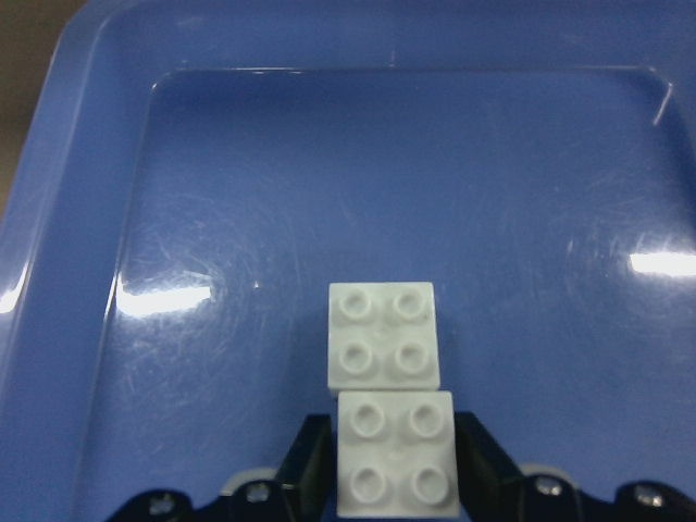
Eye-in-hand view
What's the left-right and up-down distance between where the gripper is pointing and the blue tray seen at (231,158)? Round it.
Left by 0.06m, up by 0.09m.
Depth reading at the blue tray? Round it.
About 0.20m.
